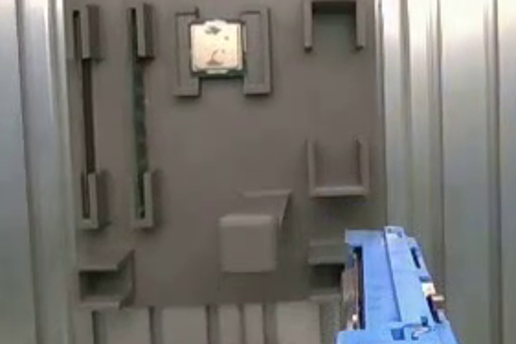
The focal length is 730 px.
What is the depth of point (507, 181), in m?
0.505
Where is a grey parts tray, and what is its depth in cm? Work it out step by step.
Position in the image: (228, 160)
Endpoints: (73, 148), (381, 134)
Apparent size = √((381 - 73)² + (148 - 134)²) = 308 px
Physical size ≈ 20.4 cm
Distance from the camera = focal length × physical size / apparent size = 730 × 20.4 / 308 = 48.4 cm
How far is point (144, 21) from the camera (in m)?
0.463
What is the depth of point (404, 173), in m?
0.503
